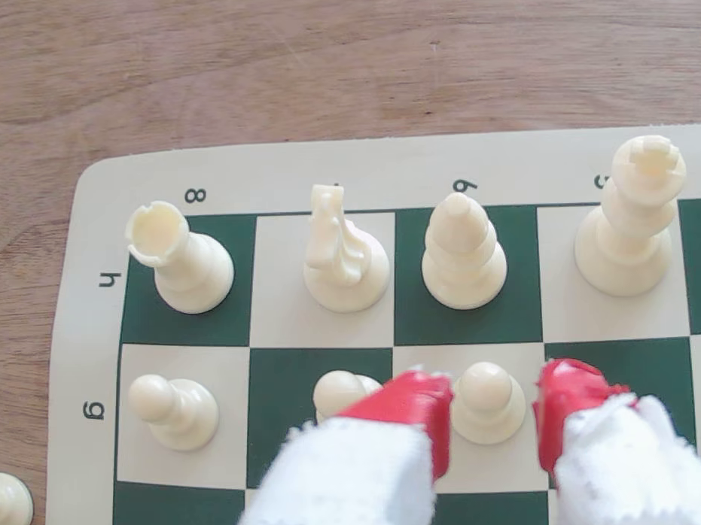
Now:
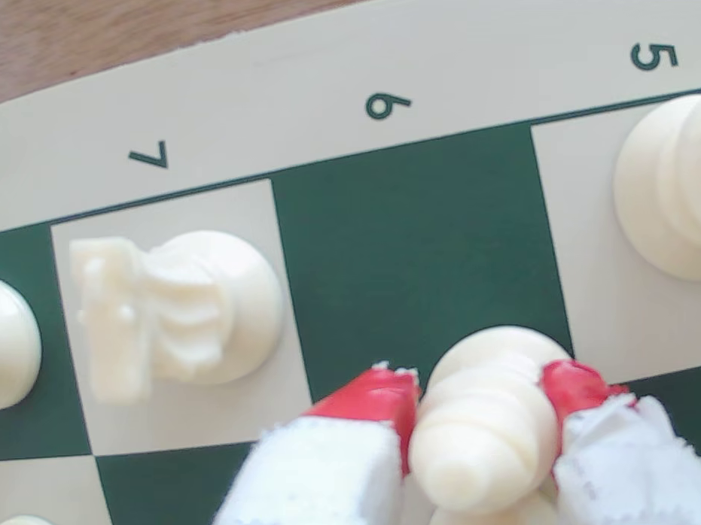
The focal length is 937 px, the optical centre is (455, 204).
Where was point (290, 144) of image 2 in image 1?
[408, 197]
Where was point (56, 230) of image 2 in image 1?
[260, 219]
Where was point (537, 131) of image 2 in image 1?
[540, 210]
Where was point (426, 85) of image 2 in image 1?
[487, 179]
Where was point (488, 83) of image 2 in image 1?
[518, 183]
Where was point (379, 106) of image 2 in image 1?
[460, 186]
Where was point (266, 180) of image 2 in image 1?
[392, 213]
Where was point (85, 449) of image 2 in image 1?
[245, 343]
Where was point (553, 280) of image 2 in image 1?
[536, 288]
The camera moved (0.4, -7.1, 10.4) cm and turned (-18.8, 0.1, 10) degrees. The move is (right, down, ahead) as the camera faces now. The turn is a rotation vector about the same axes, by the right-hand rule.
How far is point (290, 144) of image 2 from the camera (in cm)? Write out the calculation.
In image 1: (408, 197)
Lens distortion: small
With the camera's turn undone = (408, 197) rotated by (18.8, -0.1, -10) degrees = (375, -112)
Shift in y = -112 − 144 = -256 px
Pixels from centre = -112 − 204 = -316 px
Depth = (focal length × move down − pixels from centre × move ahead) / shift = (937 × (-7.1) − (-316) × 10.4) / (-256) = (-6652.7 − (-3286.4)) / (-256) = -3366.3 / (-256) = 13.1 cm
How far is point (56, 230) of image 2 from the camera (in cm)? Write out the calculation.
In image 1: (260, 219)
Lens distortion: too large to triangulate
Depth ≈ 13.3 cm
